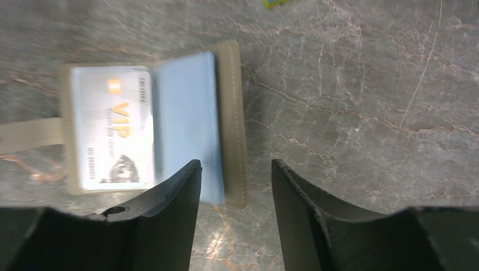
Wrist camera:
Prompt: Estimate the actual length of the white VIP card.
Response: 0.095 m

